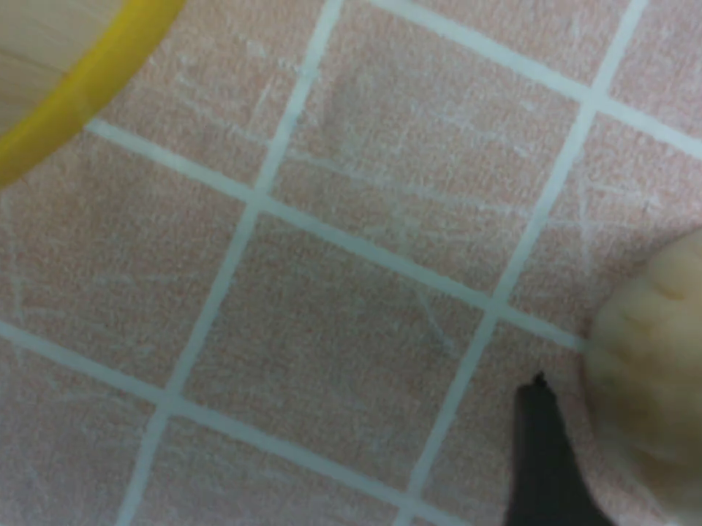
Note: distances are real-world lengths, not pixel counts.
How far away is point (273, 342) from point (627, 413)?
0.213 feet

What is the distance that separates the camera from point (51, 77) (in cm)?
10.7

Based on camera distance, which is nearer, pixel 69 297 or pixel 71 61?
pixel 71 61

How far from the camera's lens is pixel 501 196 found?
12.0 centimetres

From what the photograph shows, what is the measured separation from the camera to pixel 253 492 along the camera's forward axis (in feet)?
0.43

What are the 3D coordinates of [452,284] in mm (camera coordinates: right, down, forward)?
(19, 4, 123)

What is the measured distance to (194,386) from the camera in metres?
0.13

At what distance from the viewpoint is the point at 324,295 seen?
4.91 inches

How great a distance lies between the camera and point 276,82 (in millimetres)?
121

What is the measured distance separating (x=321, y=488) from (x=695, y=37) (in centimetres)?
10.8

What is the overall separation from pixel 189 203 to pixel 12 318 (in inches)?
1.59

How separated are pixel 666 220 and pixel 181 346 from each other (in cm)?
9.3

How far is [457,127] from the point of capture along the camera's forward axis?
0.12 metres

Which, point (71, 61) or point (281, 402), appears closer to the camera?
point (71, 61)

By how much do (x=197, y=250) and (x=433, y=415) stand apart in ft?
0.18

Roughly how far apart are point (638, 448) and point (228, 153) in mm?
89

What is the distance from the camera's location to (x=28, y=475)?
133 millimetres

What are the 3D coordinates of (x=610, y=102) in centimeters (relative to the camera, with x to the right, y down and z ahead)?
(4.6, -2.9, 11.7)

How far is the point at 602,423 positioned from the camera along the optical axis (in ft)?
0.38

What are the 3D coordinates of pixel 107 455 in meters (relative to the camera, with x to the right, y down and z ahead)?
(-0.047, 0.037, 0.131)
